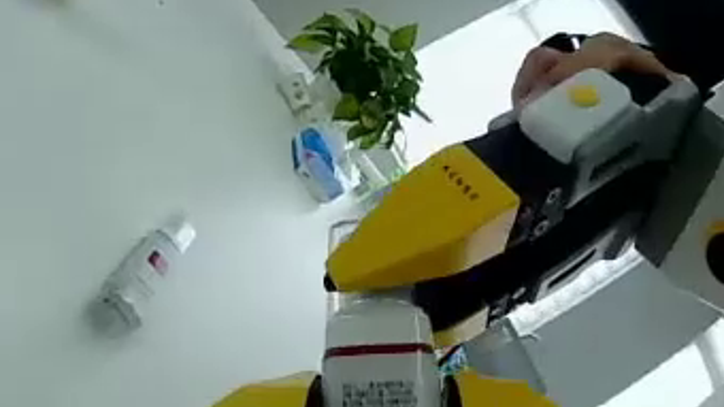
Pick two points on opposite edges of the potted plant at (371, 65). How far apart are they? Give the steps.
Real span ≈ 31.4 cm
Endpoints: (341, 16), (402, 116)
Span in the image = √((402 - 341)² + (116 - 16)²) = 117 px
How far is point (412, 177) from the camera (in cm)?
11.0
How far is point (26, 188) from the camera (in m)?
0.196
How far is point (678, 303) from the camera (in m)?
2.164
